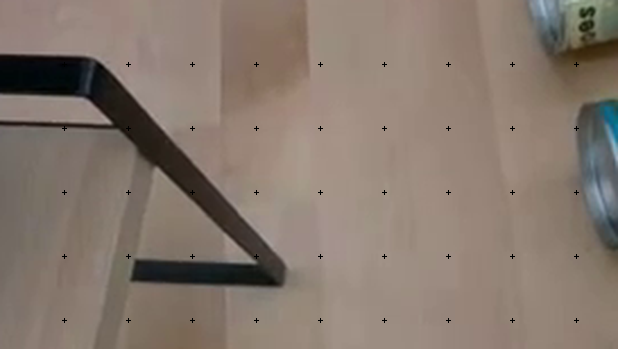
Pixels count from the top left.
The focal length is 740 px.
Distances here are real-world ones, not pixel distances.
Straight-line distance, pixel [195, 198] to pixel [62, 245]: 0.053 m.
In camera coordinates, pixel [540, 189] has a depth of 0.351 m.
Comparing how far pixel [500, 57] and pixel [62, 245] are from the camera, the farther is pixel [500, 57].
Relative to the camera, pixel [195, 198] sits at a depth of 0.262 m.
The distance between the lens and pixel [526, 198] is 0.351 m.
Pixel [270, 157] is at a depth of 0.394 m.
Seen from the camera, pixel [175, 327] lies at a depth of 0.362 m.
